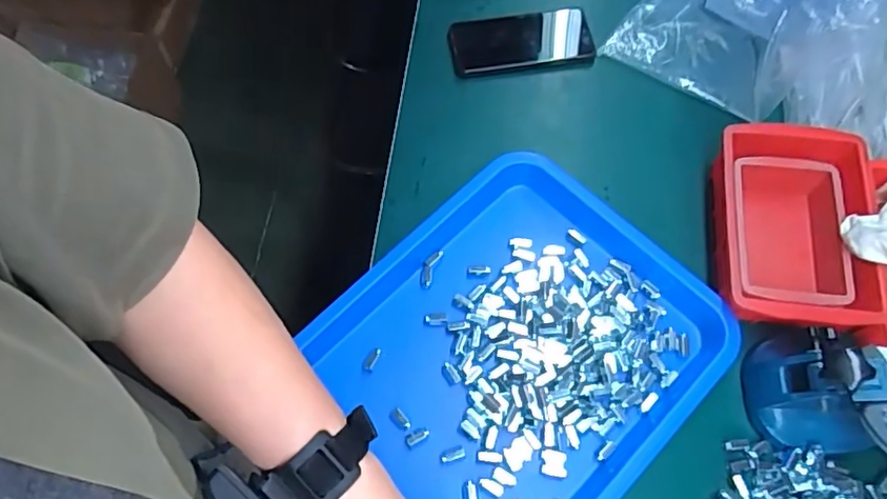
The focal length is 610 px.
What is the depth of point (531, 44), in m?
0.730
